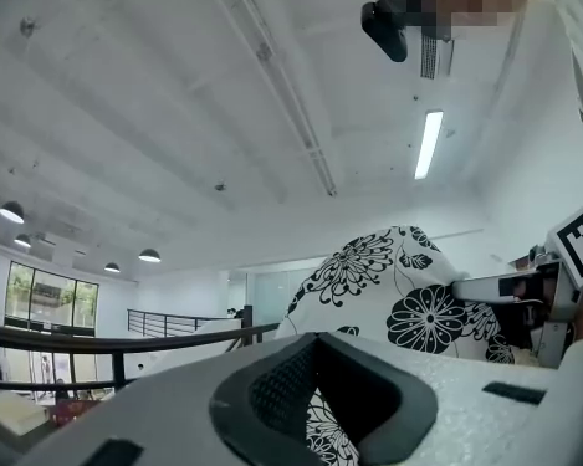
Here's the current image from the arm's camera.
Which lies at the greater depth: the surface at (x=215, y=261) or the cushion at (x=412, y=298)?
surface at (x=215, y=261)
